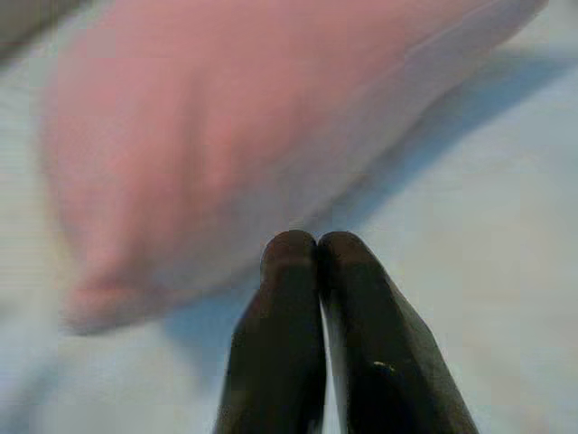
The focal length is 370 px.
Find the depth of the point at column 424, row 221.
Approximately 0.243 m

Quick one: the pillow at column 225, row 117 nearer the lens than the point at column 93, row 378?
Yep

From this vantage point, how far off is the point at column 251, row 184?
Approximately 0.171 m

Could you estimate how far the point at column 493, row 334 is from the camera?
Approximately 0.193 m

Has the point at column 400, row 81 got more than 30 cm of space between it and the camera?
Nope

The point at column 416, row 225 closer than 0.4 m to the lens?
Yep

